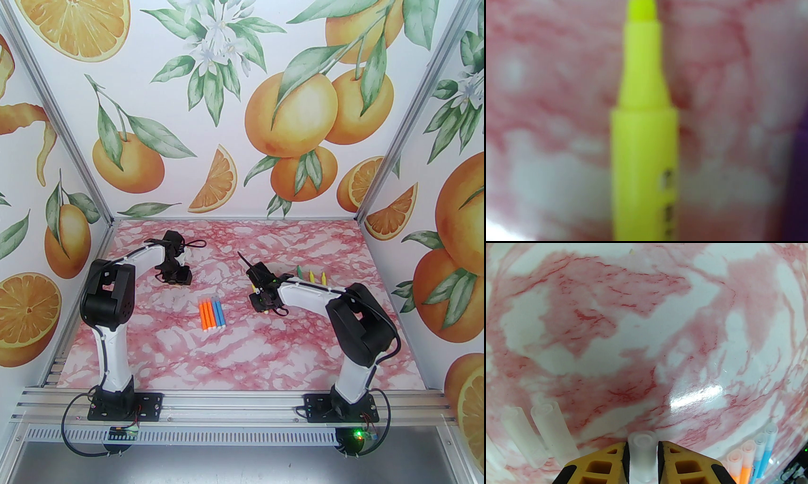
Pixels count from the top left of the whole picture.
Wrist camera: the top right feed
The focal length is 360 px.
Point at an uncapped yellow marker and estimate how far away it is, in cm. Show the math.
Location: (643, 185)
Edge pixels: (611, 199), (676, 199)
Span in pixels = 676 - 611 = 65 px
Physical span ≈ 1.5 cm
Distance from the camera = focal length · physical span / span in pixels = 360 · 1.5 / 65 = 8.3 cm
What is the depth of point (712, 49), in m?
0.087
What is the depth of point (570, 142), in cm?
8.8
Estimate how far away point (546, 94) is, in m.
0.086
